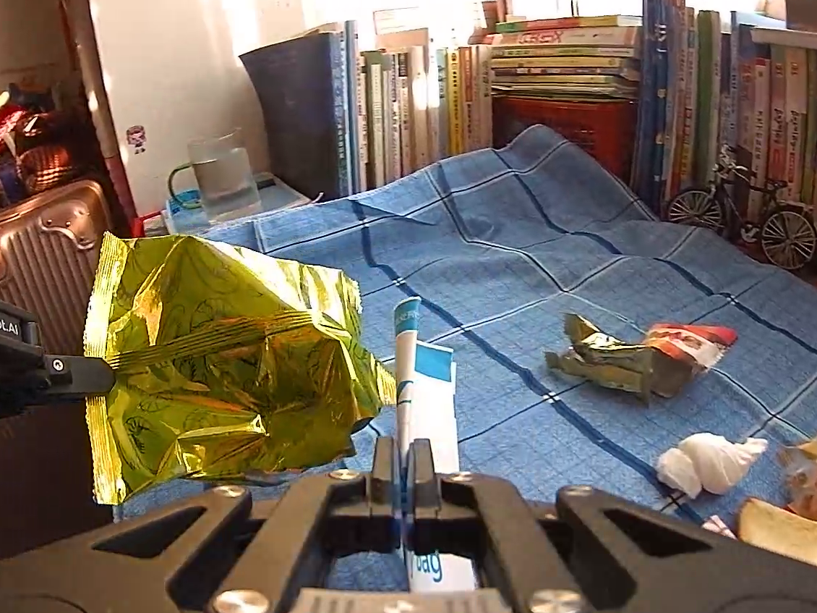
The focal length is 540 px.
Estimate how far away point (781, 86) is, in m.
0.41
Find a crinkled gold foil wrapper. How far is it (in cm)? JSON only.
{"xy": [240, 363], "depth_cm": 23.8}
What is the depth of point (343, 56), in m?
0.56
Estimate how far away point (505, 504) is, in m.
0.09
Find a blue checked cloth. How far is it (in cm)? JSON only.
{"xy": [573, 226], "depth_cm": 58.3}
